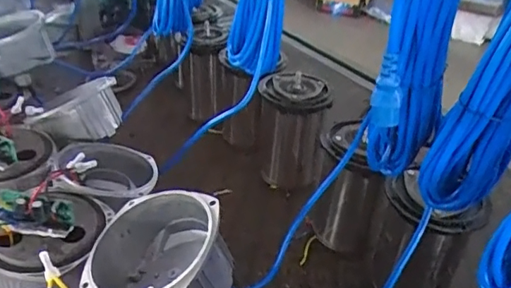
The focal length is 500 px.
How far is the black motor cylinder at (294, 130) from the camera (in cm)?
98.7
